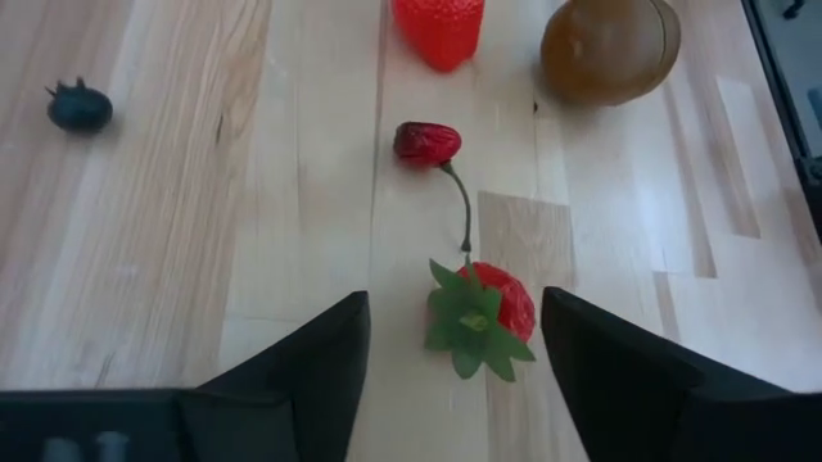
- To reach the red strawberry near (438, 23), which way would the dark berry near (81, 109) need to slide across the image, right or left?
= right
- Determine whether a 5 cm forward translation of the gripper leaves the fingertips short of the point level with the dark berry.
= nope
- Would 10 cm of travel straight ahead put the fingertips further forward than the red strawberry near (438, 23)?
= yep
- Looking at the picture, is the red strawberry near (438, 23) down or up from the dark berry? Just say which.
= up
